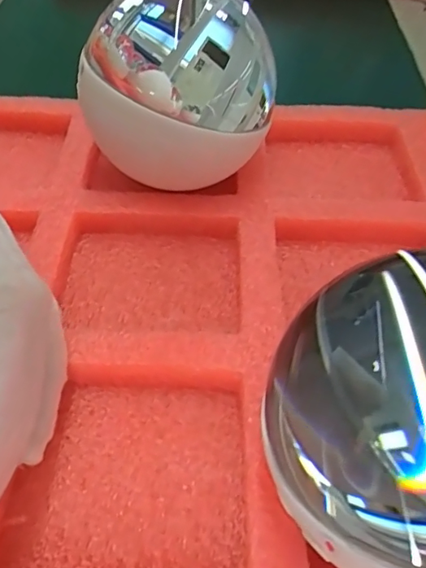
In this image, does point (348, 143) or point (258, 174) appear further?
point (348, 143)

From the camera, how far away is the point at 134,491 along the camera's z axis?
0.138 m

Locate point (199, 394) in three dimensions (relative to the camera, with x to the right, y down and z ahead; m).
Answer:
(-0.004, 0.035, 0.158)

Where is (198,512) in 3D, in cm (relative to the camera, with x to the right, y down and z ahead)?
(-0.4, 6.2, 13.5)

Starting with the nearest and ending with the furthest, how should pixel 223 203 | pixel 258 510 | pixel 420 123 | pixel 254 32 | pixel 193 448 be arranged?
pixel 258 510, pixel 193 448, pixel 254 32, pixel 223 203, pixel 420 123

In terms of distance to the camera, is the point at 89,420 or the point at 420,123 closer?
the point at 89,420

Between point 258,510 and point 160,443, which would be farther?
point 160,443

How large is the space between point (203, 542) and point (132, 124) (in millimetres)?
137

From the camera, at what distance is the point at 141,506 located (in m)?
0.135

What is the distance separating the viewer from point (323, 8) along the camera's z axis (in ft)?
1.328

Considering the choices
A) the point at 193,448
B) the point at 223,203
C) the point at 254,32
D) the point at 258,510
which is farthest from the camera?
the point at 223,203

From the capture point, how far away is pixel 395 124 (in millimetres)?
238

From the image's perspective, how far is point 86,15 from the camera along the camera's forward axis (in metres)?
0.414

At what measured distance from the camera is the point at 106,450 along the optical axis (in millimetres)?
145

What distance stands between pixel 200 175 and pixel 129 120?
0.035m

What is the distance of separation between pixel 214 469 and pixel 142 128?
118mm

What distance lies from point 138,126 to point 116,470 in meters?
0.116

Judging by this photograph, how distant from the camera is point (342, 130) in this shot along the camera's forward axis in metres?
0.242

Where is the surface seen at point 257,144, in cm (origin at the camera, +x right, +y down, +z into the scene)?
(1.7, -5.4, 19.3)

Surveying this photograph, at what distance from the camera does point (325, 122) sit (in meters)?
0.241

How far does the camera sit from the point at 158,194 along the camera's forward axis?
0.662ft

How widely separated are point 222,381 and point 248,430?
0.060ft
